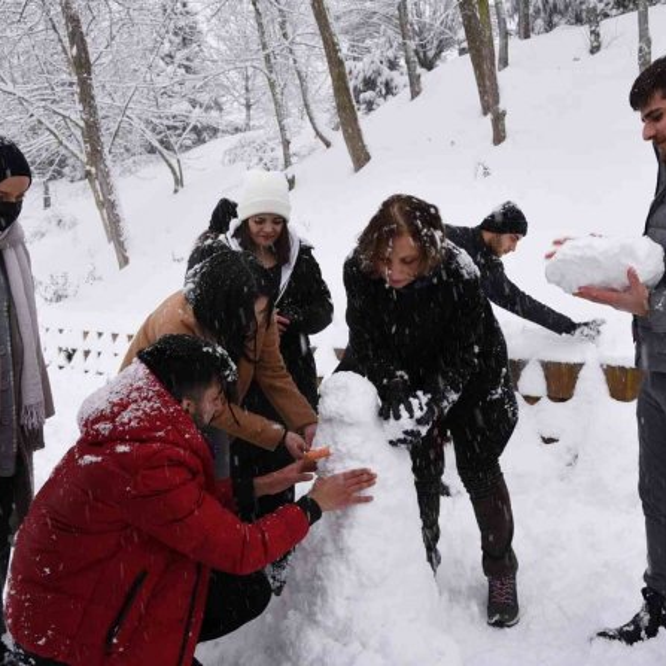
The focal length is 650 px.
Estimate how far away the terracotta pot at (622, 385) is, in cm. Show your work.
Opposite edges: (603, 376), (642, 376)
True size ≈ 22.3 cm
Size in the image = 642 - 603 = 39 px
Distance from the camera = focal length × true size / size in the image = 650 × 22.3 / 39 = 371.7 cm
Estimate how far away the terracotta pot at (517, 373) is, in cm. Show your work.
Opposite edges: (518, 358), (517, 389)
True size ≈ 19.3 cm
Size in the image = √((518 - 517)² + (389 - 358)²) = 31 px
Distance from the camera = focal length × true size / size in the image = 650 × 19.3 / 31 = 404.7 cm
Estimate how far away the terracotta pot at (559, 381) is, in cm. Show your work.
Opposite edges: (540, 365), (583, 365)
True size ≈ 26.0 cm
Size in the image = 583 - 540 = 43 px
Distance from the camera = focal length × true size / size in the image = 650 × 26.0 / 43 = 393.0 cm
